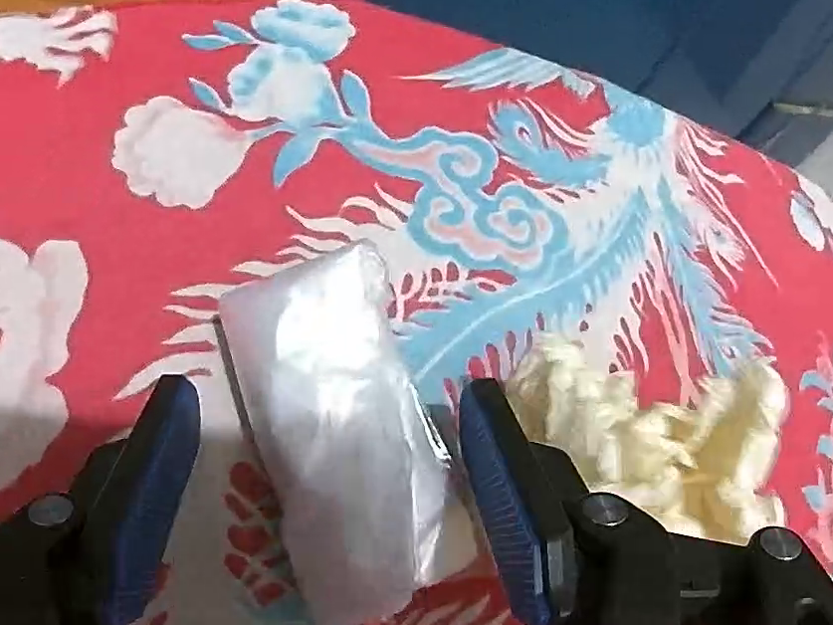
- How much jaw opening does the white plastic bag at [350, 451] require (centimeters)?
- The real-world width of the white plastic bag at [350, 451] is close to 3.3 cm.
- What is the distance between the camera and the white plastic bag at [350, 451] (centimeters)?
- Relative to the camera, the white plastic bag at [350, 451] sits at a depth of 11.0 cm.
